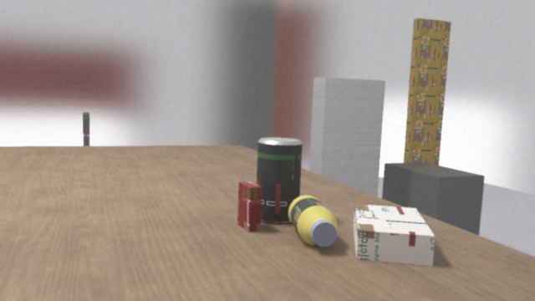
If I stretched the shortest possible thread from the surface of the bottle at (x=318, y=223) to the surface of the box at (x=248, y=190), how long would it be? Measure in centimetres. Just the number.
3.9
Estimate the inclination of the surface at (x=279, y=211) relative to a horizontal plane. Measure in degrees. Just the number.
90
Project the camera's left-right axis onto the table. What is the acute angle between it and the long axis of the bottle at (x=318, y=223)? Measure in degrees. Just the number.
82
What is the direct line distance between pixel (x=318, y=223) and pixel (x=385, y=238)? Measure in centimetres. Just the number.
8.0
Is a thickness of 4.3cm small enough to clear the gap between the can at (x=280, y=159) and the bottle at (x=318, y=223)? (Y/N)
N
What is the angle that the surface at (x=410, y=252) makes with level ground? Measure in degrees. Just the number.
90
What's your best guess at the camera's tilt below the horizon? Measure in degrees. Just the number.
7
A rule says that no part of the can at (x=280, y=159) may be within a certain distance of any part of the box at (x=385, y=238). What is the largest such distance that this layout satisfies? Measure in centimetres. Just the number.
8.2
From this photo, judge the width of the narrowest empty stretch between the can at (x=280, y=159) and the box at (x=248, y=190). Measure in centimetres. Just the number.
1.8
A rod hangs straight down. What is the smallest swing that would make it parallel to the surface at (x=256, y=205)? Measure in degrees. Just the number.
0
